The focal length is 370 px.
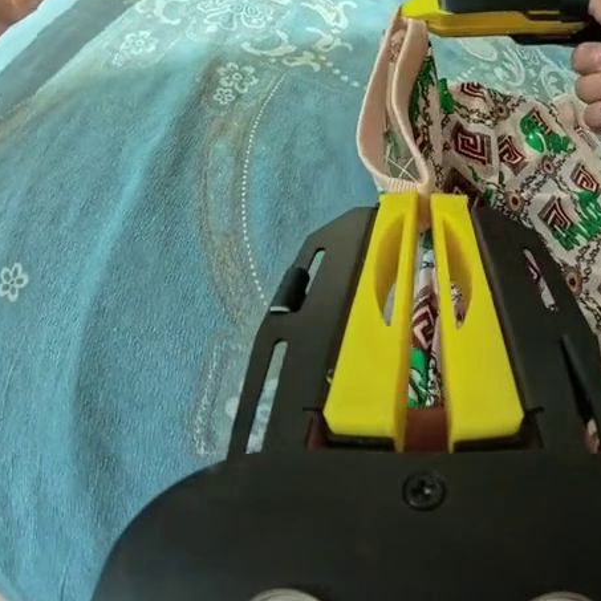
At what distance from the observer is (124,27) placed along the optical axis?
31.5 centimetres

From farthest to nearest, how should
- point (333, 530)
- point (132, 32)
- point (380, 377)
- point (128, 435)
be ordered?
point (132, 32) → point (128, 435) → point (380, 377) → point (333, 530)

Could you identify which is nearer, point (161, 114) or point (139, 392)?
point (139, 392)

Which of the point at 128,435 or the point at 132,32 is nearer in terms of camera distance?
the point at 128,435

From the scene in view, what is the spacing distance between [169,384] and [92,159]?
17.7 cm

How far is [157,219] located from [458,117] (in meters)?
0.29

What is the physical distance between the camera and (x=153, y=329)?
0.23 metres

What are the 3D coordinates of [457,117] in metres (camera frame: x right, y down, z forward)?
(0.150, -0.180, 0.314)

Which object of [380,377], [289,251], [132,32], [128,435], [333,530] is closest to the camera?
[333,530]

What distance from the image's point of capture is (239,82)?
1.014 feet

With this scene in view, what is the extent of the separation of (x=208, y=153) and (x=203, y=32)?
170mm

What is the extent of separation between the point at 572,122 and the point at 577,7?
0.32 metres

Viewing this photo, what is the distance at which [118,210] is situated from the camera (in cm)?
24.9

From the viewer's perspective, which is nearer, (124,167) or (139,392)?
(139,392)

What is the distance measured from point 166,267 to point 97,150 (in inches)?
4.71

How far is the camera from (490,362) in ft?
0.23

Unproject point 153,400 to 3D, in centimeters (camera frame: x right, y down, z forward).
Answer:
(-8.6, 5.9, 21.3)

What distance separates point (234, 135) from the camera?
286mm

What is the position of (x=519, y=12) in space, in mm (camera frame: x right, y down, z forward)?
(102, -143, 124)

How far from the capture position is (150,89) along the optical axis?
0.957 ft

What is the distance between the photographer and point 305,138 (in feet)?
0.96

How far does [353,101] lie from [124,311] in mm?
264

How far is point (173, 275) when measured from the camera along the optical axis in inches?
9.43
